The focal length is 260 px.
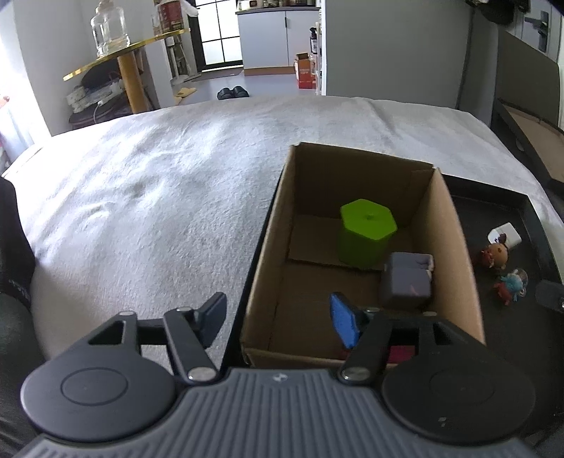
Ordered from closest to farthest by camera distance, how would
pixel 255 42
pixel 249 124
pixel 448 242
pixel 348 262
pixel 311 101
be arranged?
pixel 448 242 → pixel 348 262 → pixel 249 124 → pixel 311 101 → pixel 255 42

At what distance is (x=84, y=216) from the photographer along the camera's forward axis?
335 millimetres

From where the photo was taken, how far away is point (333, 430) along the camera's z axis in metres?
0.041

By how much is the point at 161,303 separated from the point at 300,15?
2414mm

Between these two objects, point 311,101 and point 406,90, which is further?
point 406,90

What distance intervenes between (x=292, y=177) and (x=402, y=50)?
1.373 m

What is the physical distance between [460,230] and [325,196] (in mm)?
135

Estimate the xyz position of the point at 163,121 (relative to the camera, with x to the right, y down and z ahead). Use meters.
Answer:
(-0.284, -0.280, 0.559)

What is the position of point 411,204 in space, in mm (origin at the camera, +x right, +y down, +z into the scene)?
(133, -30, 238)

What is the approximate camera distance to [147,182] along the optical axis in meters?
0.372

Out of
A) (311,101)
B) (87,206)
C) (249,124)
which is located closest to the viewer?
(87,206)

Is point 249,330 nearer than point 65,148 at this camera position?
Yes

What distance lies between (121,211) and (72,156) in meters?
0.408

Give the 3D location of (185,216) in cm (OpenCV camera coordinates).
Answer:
(-11.3, -2.1, 30.4)

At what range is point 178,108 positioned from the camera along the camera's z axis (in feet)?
1.975

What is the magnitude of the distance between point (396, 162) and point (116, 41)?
2.689 ft

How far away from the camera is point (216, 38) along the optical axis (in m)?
2.133

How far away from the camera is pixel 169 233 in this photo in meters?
0.285

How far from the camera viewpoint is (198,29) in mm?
2036

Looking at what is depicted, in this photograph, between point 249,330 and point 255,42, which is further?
point 255,42

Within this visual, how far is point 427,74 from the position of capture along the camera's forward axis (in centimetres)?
108.5

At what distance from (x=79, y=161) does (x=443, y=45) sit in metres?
1.680

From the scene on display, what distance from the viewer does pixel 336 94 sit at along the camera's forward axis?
1.285 metres
